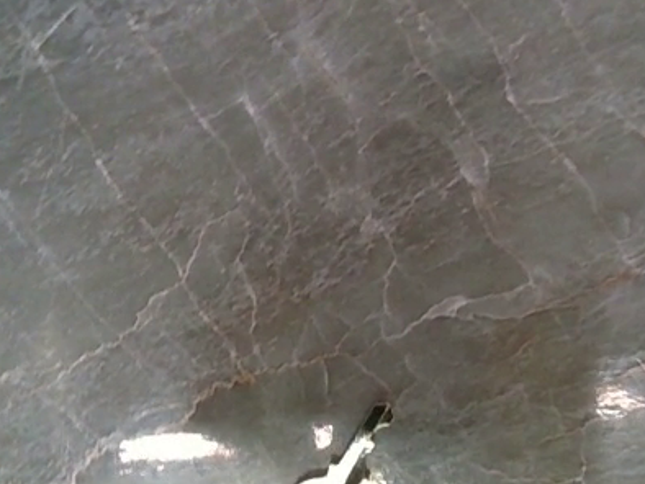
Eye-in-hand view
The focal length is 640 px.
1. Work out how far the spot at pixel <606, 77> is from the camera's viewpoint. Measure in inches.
~3.7 inches
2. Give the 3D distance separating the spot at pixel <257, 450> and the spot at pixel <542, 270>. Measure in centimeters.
~5.7 centimeters
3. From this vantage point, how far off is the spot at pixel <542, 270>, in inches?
~3.9 inches
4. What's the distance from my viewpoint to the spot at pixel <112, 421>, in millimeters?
~115 millimeters
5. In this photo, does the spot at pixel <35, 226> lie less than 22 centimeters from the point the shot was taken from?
yes
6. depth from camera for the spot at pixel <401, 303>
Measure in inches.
~4.0 inches
